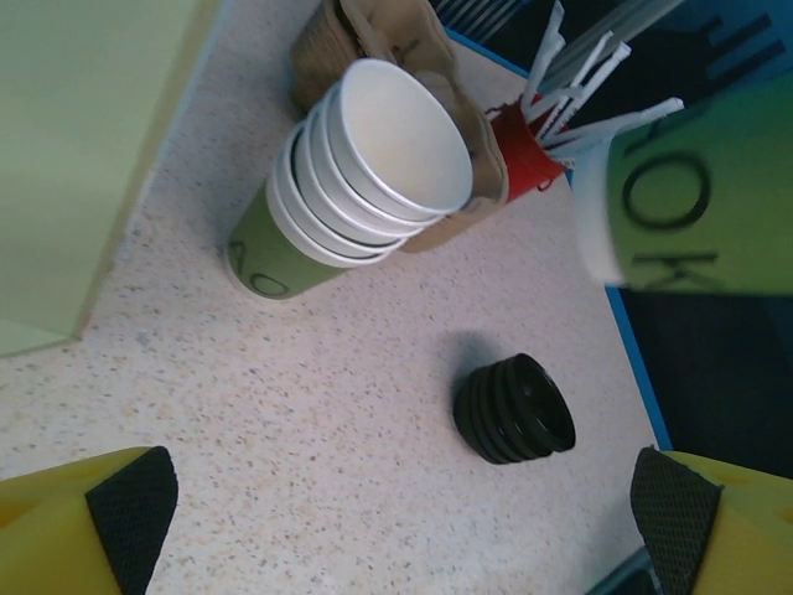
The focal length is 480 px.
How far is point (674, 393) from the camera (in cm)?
71.8
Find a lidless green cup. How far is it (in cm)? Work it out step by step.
Pixel: (684, 201)
Edge pixels: (682, 112), (682, 291)
Apparent size = 291 - 112 = 179 px
True size ≈ 6.2 cm
Depth = focal length × true size / apparent size = 480 × 6.2 / 179 = 16.6 cm
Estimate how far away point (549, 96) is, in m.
0.507
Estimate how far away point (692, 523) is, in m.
0.075
